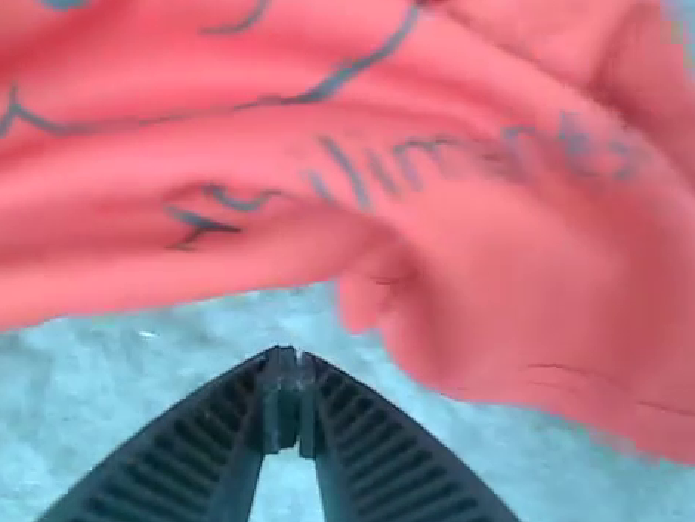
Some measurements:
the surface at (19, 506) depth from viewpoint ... 195 mm
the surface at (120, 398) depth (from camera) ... 191 mm
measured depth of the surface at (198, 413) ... 108 mm
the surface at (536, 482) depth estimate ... 213 mm
